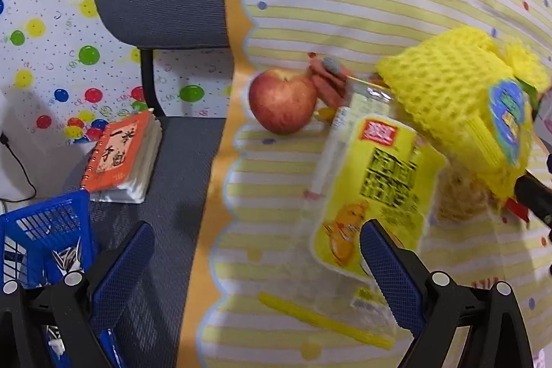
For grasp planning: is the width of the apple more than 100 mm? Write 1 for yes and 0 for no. 0
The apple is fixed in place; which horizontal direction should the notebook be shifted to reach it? right
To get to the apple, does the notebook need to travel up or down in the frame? up
